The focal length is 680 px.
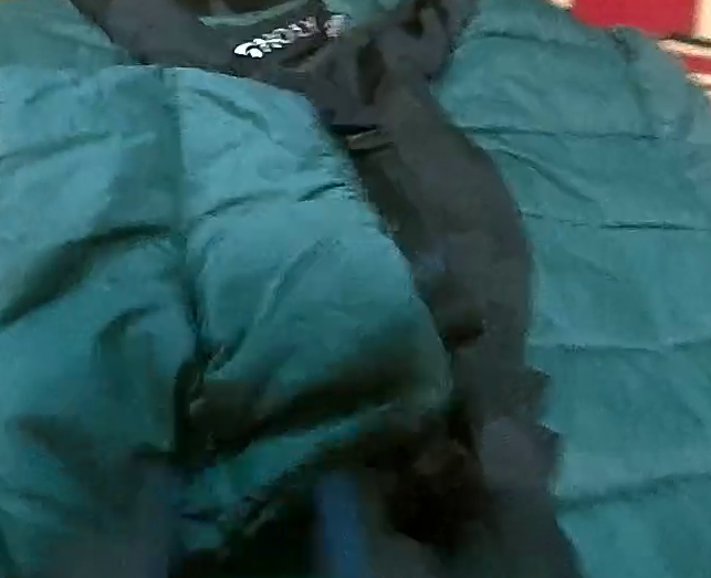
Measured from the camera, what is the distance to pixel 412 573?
8.7 centimetres

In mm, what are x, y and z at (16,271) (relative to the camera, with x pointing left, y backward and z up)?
(69, -127, 4)

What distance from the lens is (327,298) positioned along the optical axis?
14.5cm

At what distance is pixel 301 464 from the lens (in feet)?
0.45

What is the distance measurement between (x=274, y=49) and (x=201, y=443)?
0.17 m

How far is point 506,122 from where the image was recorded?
26.8 centimetres

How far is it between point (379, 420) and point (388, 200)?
81mm

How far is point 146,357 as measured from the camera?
0.13 meters

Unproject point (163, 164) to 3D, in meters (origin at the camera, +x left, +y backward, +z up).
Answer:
(0.046, -0.159, 0.031)

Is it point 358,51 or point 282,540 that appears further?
point 358,51

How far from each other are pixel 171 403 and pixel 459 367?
0.07 meters

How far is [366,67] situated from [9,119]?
0.14 m

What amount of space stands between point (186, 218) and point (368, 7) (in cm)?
16.0

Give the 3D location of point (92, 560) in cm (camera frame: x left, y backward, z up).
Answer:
(3.7, -8.7, -3.9)

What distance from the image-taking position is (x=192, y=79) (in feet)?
0.59

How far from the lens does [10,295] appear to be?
0.12m

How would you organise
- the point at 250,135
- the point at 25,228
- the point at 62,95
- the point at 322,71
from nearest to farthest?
the point at 25,228 < the point at 62,95 < the point at 250,135 < the point at 322,71

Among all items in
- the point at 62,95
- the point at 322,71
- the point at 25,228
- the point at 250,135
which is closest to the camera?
the point at 25,228

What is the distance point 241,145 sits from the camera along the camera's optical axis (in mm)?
171

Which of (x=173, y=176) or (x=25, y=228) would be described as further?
(x=173, y=176)

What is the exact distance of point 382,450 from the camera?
145 mm
